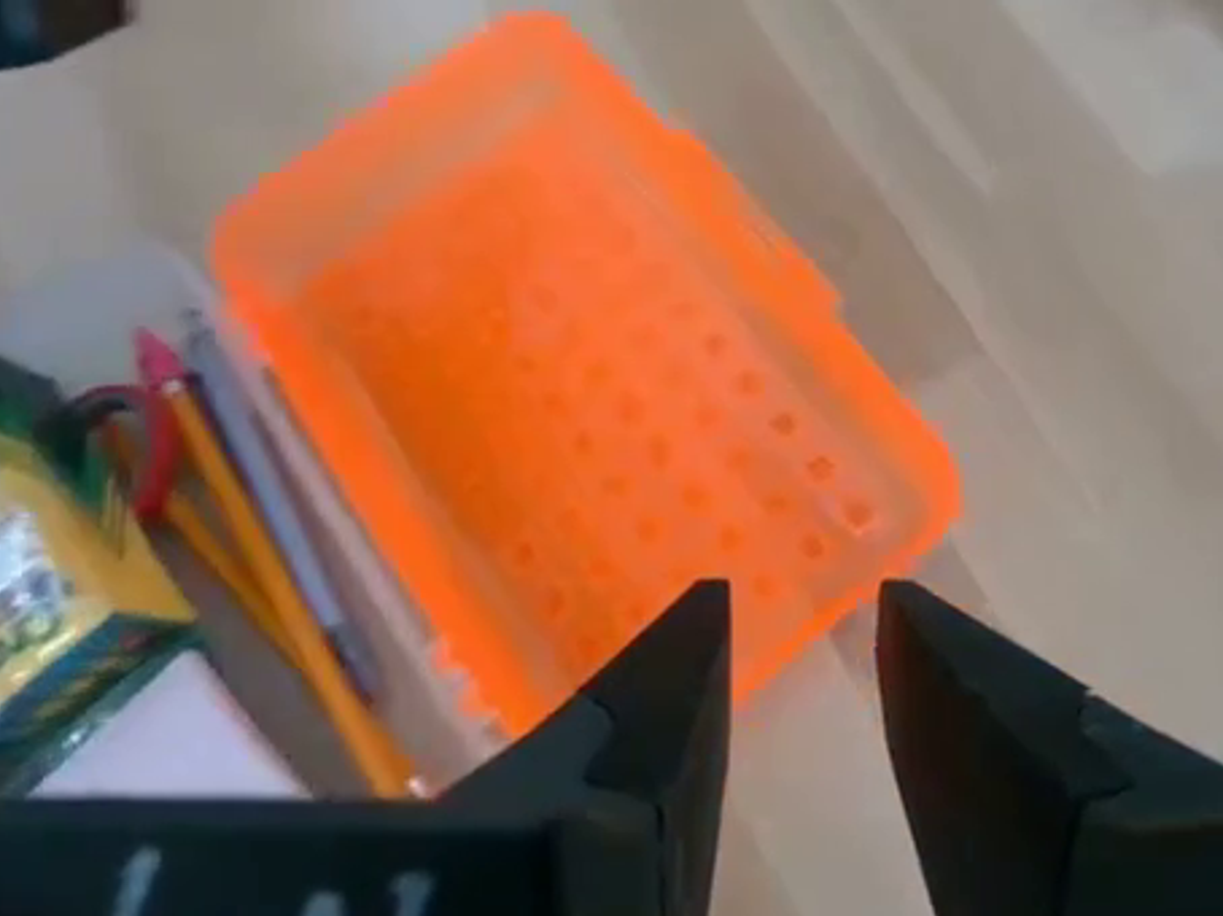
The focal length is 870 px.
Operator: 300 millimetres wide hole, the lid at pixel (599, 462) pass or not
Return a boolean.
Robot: True
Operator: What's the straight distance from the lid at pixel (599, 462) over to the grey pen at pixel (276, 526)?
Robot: 99 millimetres.
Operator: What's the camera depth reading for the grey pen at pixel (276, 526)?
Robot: 261 millimetres.
